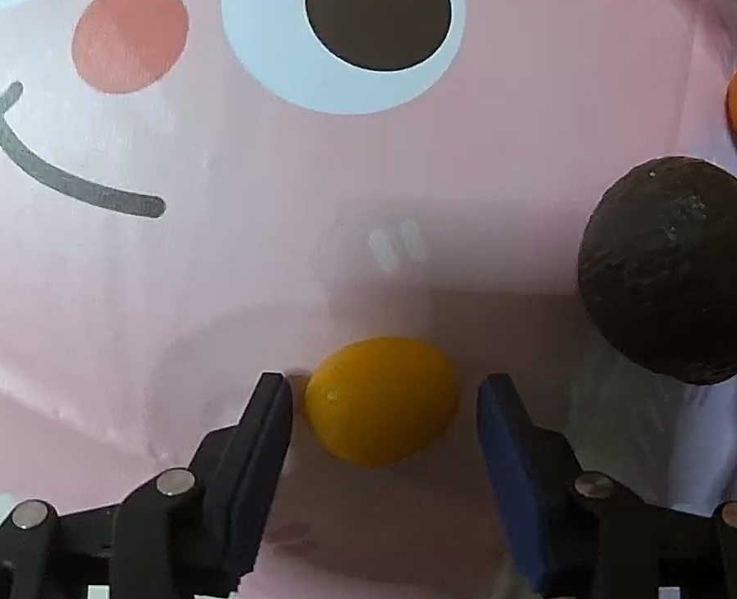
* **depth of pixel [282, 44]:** 0.121 meters
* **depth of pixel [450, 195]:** 0.135 meters
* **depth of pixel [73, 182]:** 0.116 meters
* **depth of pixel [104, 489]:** 0.128 meters
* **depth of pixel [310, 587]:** 0.143 meters
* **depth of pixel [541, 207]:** 0.140 meters
